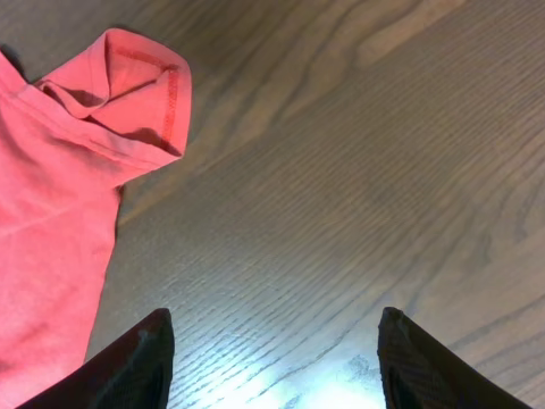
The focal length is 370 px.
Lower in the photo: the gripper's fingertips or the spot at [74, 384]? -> the spot at [74, 384]
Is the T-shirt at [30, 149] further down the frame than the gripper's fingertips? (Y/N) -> N
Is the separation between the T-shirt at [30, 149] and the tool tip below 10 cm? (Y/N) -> N
